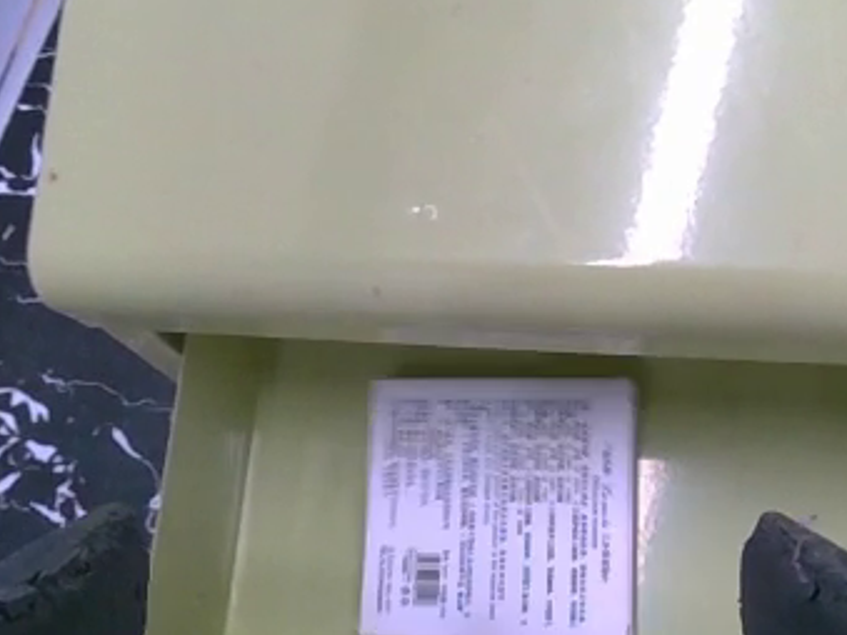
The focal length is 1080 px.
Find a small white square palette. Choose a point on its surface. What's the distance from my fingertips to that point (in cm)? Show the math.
Where the fingertips would meet: pixel (440, 529), depth ≈ 14.9 cm
Small white square palette: pixel (500, 511), depth ≈ 31.5 cm
Forward = object depth - fingertip depth = 31.5 - 14.9 = 16.6 cm
Right of the fingertips ≈ 1.5 cm
Down from the fingertips ≈ 1.4 cm
Straight-line distance = sqrt(forward^2 + right^2 + down^2) = sqrt(16.6^2 + 1.5^2 + 1.4^2) = 16.7 cm
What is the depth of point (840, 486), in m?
0.31
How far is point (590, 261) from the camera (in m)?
0.24
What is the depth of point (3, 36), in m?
0.53
